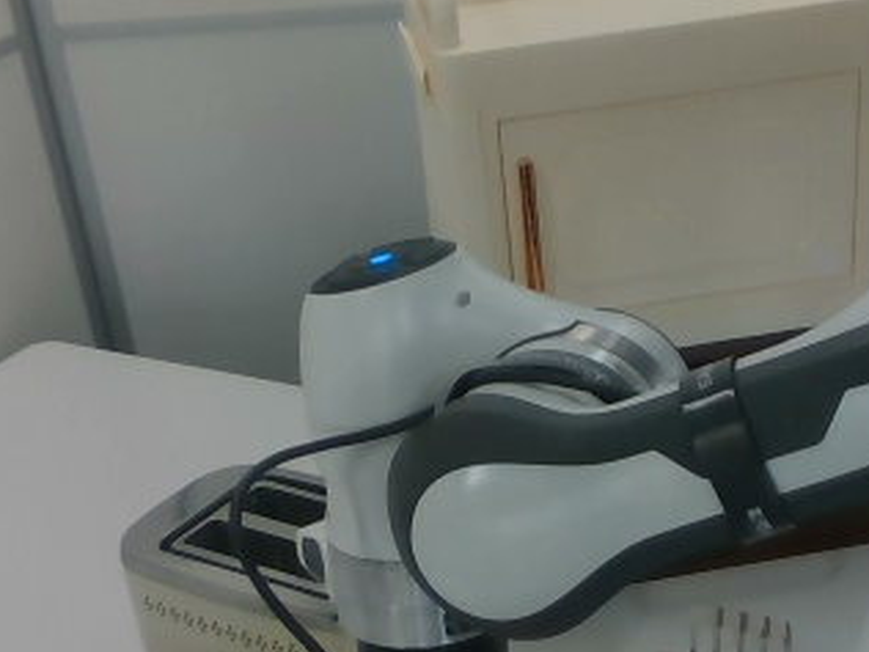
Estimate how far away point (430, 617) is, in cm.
77.5
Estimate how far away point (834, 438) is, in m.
0.598
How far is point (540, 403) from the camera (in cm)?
65.2
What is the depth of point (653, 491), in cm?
62.0
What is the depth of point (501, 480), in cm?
62.9
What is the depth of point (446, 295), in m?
0.719
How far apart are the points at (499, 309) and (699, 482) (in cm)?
15.1
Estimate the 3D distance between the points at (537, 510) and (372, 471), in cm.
13.6
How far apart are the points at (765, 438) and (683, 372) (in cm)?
14.1
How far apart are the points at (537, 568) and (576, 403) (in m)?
0.070
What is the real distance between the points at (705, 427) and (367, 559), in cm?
21.5
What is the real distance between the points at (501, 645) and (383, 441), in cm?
13.7
